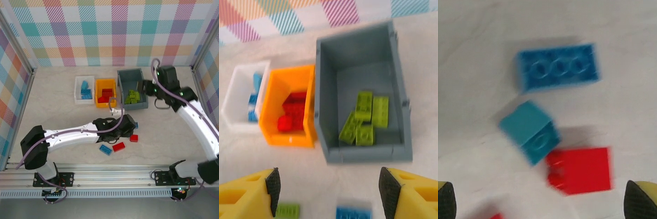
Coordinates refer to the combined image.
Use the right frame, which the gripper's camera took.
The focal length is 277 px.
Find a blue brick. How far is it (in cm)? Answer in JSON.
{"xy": [557, 66], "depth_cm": 21.7}
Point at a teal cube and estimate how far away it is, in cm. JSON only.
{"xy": [531, 129], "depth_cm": 19.5}
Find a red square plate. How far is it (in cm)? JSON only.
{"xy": [580, 170], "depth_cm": 19.8}
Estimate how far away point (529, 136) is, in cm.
19.2
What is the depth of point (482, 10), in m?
0.228
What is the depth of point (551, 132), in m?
0.208
